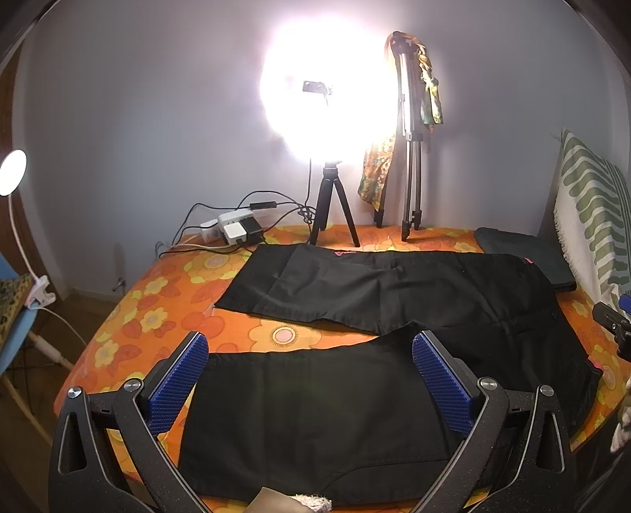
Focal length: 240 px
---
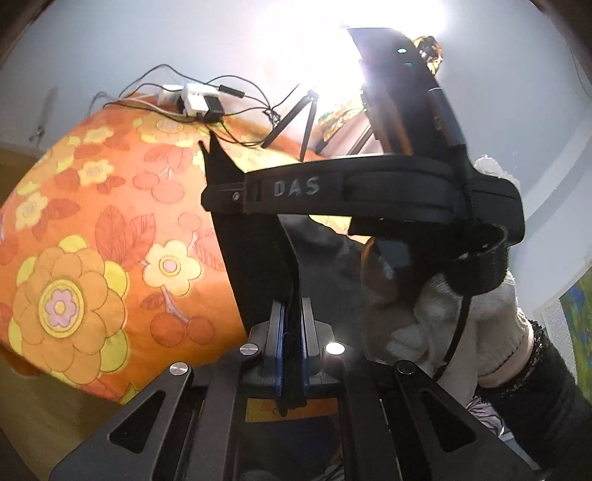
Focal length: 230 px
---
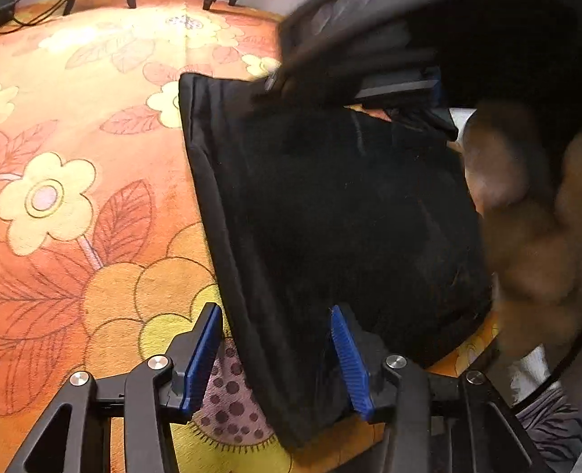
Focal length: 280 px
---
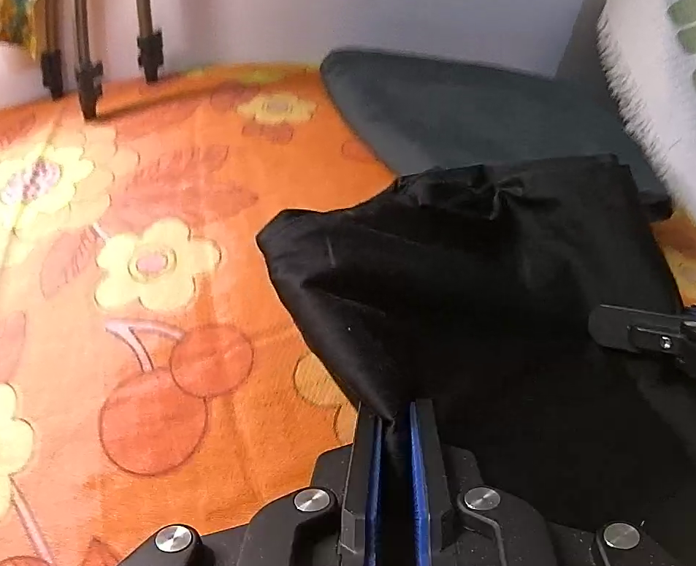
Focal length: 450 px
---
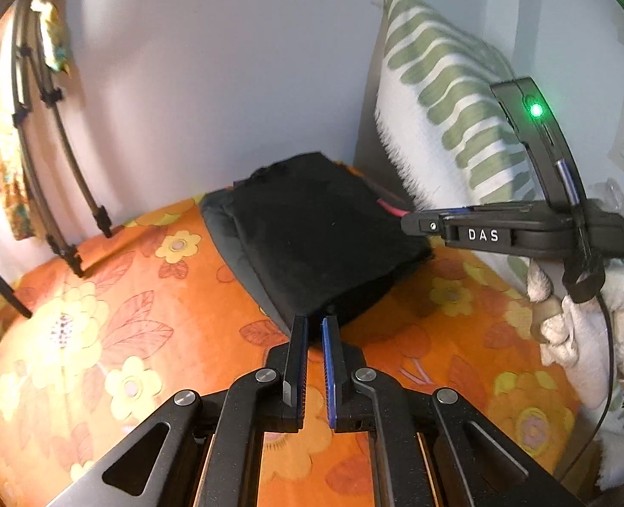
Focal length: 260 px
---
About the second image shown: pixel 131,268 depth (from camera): 20.3 cm
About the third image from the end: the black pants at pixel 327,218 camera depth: 18.3 cm
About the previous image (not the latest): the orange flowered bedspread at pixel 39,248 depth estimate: 22.5 cm
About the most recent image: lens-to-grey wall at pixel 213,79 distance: 31.8 cm
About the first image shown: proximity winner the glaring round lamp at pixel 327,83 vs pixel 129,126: The glaring round lamp at pixel 327,83
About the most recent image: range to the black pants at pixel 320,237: 26.7 cm
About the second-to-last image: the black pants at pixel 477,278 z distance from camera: 16.9 cm
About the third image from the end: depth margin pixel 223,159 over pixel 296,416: 5.2 cm
